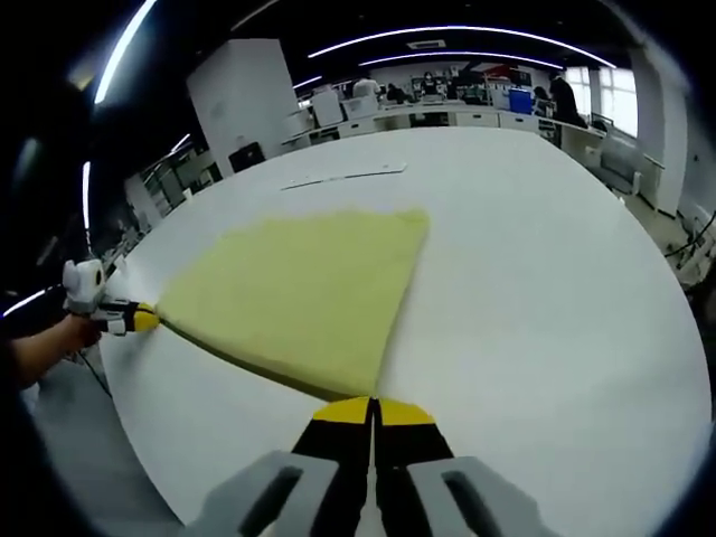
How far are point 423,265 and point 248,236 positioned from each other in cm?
29.0

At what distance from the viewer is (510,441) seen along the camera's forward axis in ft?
0.311

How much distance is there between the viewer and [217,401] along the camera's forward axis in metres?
0.153

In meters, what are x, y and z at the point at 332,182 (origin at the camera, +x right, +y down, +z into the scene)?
(-0.073, -0.217, 0.448)

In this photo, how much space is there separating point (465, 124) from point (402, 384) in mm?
2282

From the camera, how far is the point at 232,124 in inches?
78.35

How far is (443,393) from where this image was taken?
5.05 inches

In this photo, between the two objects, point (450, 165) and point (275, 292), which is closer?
point (275, 292)

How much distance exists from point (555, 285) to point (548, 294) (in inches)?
0.59

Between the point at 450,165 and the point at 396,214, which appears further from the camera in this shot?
the point at 450,165

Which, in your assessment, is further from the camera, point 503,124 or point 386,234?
point 503,124

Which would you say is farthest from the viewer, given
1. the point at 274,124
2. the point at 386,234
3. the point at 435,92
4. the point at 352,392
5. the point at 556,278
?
the point at 435,92

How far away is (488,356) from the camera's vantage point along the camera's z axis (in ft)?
0.451

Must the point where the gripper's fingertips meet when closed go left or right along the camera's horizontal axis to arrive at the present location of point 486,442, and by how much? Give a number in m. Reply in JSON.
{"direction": "right", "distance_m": 0.055}

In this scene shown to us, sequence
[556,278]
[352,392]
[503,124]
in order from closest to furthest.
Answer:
1. [352,392]
2. [556,278]
3. [503,124]

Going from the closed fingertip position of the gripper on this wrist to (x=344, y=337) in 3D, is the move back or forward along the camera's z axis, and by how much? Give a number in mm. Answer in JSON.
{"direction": "forward", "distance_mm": 35}

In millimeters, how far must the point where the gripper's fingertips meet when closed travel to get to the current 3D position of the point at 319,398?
50

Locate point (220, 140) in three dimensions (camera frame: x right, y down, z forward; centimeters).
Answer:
(-186.1, -186.5, 211.1)

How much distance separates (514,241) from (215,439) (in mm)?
329

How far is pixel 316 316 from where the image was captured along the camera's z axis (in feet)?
0.600

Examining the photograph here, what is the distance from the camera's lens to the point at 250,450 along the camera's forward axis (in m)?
0.120

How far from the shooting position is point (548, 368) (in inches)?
4.58

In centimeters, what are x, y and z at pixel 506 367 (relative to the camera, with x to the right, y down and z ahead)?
(8.9, 5.2, 12.8)

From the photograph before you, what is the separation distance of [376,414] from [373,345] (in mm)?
61

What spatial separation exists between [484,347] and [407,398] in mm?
62

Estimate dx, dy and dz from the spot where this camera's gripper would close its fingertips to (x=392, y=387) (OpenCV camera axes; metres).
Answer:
(0.004, 0.007, 0.011)

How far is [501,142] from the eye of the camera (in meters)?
0.497
